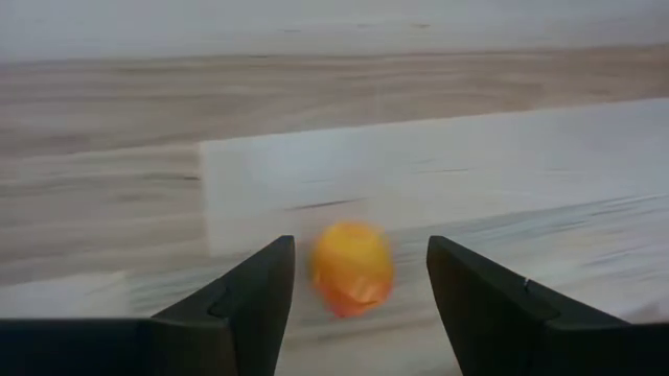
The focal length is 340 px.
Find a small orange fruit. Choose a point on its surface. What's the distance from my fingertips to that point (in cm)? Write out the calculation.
Where the fingertips would meet: pixel (368, 250), depth: about 11.0 cm
Small orange fruit: pixel (353, 267), depth: about 11.6 cm
Ahead = object depth - fingertip depth = 11.6 - 11.0 = 0.6 cm
Right of the fingertips: about -0.4 cm
Down from the fingertips: about 0.7 cm
Total distance = sqrt(ahead^2 + right^2 + down^2) = sqrt(0.6^2 + (-0.4)^2 + 0.7^2) = 1.0 cm
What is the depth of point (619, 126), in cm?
15.6
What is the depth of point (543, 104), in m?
0.152
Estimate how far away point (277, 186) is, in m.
0.133
